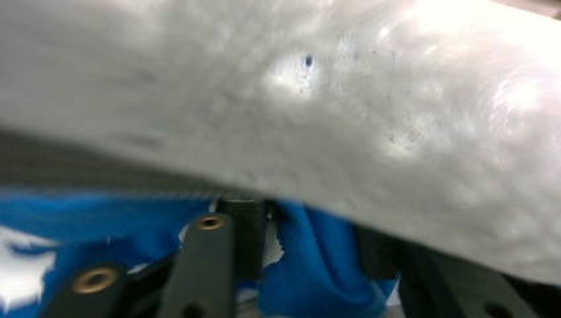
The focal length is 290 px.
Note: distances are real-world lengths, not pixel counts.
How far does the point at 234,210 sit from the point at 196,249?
0.073 feet

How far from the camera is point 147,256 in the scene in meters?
0.098

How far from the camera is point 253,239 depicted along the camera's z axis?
8.7 centimetres

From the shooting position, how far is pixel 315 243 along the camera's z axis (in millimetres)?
87

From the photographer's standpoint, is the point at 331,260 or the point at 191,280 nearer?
the point at 191,280

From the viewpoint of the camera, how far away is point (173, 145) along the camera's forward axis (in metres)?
0.129

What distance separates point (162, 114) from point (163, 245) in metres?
0.078

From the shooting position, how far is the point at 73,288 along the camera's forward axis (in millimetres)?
60

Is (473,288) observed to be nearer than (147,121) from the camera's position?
Yes

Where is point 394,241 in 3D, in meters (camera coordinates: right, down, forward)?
(0.032, 0.023, 0.080)

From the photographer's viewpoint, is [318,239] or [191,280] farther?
[318,239]

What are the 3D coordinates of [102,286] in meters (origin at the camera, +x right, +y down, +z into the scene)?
(-0.038, 0.027, 0.061)

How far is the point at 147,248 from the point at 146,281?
3.1 centimetres

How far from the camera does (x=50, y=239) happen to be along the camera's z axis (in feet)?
0.292

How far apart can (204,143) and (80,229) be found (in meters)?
0.059

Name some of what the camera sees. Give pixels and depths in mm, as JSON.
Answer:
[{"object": "blue cloth", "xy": [318, 265], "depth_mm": 84}]

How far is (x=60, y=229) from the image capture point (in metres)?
0.090

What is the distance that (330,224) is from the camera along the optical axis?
0.295ft
